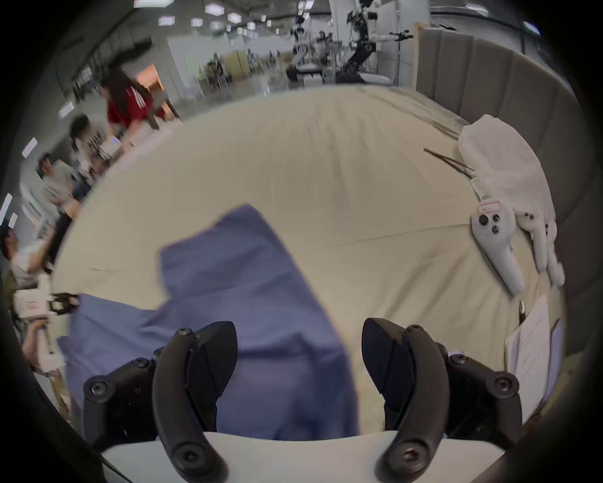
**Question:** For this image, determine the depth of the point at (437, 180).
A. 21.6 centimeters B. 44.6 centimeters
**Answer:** A

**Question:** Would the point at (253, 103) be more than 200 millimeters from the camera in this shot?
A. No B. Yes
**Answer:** B

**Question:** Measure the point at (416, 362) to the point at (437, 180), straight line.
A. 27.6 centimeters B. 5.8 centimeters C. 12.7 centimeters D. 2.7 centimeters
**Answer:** A

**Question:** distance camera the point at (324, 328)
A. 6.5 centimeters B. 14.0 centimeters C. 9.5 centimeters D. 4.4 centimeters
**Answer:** B

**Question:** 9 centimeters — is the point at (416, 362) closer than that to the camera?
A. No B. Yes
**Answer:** B

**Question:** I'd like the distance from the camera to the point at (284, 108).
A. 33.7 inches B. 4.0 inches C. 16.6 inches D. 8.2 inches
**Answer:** C

